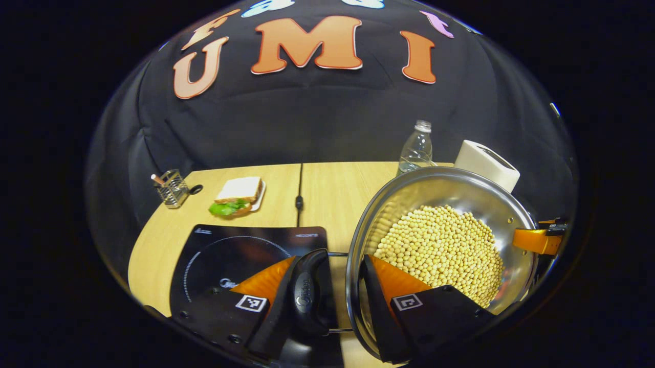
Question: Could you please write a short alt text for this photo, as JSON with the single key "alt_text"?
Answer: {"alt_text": "Fisheye view of a gripper with orange and black fingers at a metal pot of pale beans, beside a black cooktop on a wooden table, with colourful letters on a black cloth backdrop."}

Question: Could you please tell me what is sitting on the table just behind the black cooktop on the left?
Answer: It looks like a sandwich with white bread and green lettuce.

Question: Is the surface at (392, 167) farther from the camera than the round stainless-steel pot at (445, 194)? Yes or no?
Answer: yes

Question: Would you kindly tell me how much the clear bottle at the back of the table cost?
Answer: I'm sorry, but the photo doesn't show what the bottle cost, so I can't tell.

